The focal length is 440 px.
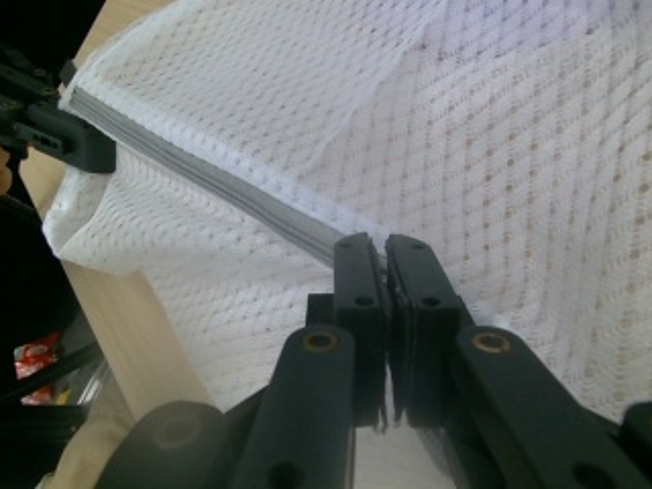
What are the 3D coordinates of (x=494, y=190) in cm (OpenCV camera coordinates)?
(5.3, -1.7, 13.7)

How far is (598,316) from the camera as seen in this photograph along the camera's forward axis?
0.388 feet

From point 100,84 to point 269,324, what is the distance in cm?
13.1

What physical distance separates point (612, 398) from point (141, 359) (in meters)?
0.22

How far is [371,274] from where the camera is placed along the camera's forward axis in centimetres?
8.7

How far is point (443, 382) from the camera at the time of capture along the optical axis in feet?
0.25

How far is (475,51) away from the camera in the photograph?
0.481 feet

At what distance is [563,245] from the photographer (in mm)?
126

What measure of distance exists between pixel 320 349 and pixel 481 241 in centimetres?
7.7

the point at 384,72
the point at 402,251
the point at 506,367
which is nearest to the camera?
the point at 506,367

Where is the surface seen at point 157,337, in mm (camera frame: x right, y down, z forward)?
(-90, 50, 240)

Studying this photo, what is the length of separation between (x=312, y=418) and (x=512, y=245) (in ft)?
0.30

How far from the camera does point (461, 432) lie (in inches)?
2.73

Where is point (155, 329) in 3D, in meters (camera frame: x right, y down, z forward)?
(-0.092, 0.046, 0.242)

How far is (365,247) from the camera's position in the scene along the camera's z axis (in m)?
0.10

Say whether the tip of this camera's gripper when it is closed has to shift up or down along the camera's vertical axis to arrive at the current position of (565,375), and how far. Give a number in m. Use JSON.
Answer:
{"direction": "down", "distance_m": 0.026}

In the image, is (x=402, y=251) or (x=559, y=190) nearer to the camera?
(x=402, y=251)

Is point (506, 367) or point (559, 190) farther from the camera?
point (559, 190)

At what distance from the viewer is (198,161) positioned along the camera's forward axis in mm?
171

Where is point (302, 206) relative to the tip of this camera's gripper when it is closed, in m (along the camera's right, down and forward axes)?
(-0.020, -0.018, 0.028)

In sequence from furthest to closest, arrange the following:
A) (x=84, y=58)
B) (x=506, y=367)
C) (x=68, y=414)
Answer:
(x=68, y=414) → (x=84, y=58) → (x=506, y=367)

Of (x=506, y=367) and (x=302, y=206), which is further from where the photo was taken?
(x=302, y=206)

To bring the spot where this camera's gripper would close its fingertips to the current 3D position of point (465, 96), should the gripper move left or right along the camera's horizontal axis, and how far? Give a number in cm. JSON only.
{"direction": "right", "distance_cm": 3.4}

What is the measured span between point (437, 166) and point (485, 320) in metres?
0.05

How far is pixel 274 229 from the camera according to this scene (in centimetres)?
14.9

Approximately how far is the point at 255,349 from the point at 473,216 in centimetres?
8.9

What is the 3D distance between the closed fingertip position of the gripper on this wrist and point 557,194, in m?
0.06
